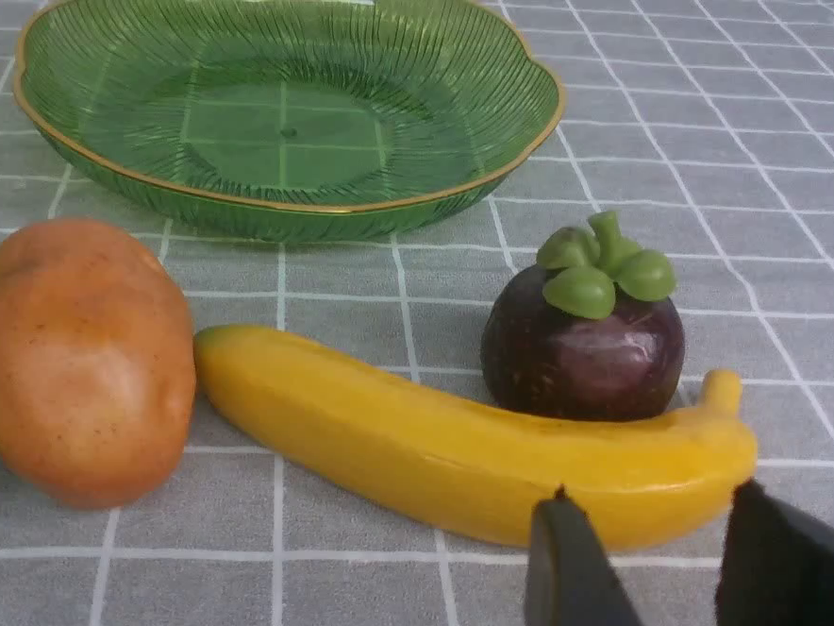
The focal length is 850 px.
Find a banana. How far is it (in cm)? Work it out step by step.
Location: (458, 461)
Edge pixels: (229, 421), (751, 471)
Apparent size = √((751 - 229)² + (471 - 421)²) = 524 px
Physical size ≈ 15.5 cm
Depth = focal length × physical size / apparent size = 850 × 15.5 / 524 = 25.1 cm
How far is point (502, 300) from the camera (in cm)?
28.5
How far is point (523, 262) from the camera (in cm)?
36.5
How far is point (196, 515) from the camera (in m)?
0.259
